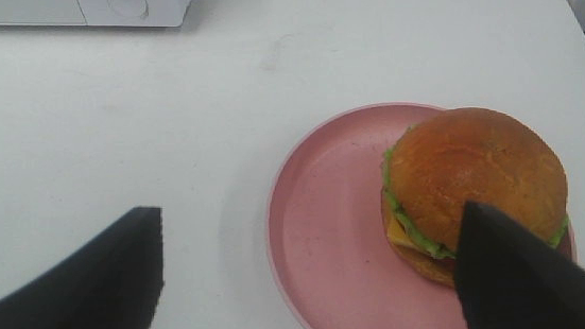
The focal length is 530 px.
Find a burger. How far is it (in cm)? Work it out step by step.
Position in the image: (475, 184)
Edges: (384, 222), (558, 158)
Size in the image = √((558 - 384)² + (222 - 158)²) = 185 px
Physical size ≈ 11.2 cm
Distance = focal length × physical size / size in the image = 530 × 11.2 / 185 = 32.1 cm
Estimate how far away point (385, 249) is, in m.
0.37
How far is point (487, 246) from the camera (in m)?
0.10
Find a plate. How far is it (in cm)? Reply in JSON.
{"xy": [331, 234], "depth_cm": 37.9}
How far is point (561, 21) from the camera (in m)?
0.55
